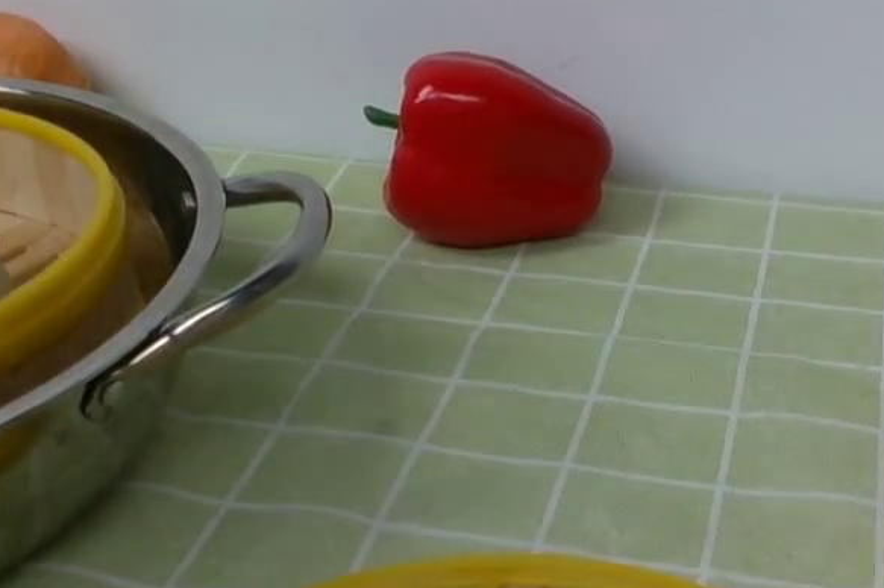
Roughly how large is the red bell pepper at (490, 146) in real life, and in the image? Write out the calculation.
Real span ≈ 8.3 cm
Opposite edges: (392, 160), (605, 131)
Apparent span = √((605 - 392)² + (160 - 131)²) = 215 px
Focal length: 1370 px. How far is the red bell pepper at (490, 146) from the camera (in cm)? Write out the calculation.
Depth = focal length · real span / apparent span = 1370 · 8.3 / 215 = 52.9 cm
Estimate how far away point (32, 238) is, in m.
0.466
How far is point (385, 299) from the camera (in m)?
0.511
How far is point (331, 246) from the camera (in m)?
0.549
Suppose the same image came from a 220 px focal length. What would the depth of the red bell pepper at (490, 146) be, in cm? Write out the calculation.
Depth = focal length · real span / apparent span = 220 · 8.3 / 215 = 8.5 cm
